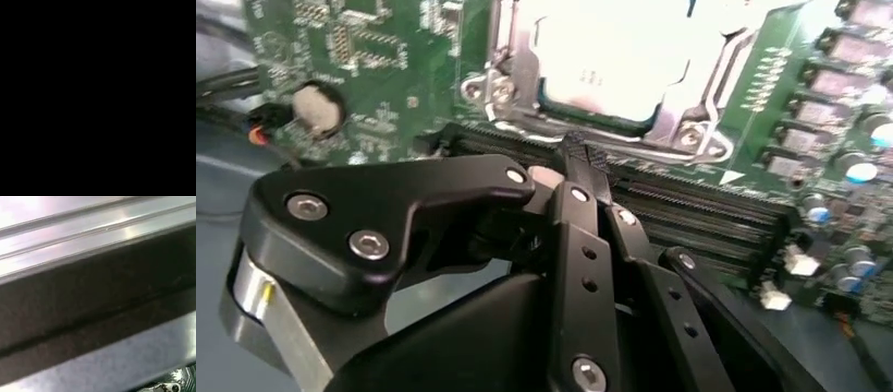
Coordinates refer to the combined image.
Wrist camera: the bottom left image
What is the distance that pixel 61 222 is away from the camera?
196 millimetres

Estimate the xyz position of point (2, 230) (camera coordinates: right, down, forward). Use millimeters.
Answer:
(-75, -50, 191)

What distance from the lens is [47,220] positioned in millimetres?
196

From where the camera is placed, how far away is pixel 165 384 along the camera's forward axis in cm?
17.4

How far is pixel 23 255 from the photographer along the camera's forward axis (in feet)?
0.61

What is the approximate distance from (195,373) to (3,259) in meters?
0.17

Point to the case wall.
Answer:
(99, 302)

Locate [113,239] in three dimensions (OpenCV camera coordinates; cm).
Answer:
(1.3, -4.5, 19.2)

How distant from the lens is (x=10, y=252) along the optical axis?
186mm

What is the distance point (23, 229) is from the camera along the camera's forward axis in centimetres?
19.3

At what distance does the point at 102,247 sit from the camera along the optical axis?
190 millimetres

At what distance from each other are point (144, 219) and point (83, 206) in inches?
2.06

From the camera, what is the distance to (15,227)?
0.633 ft
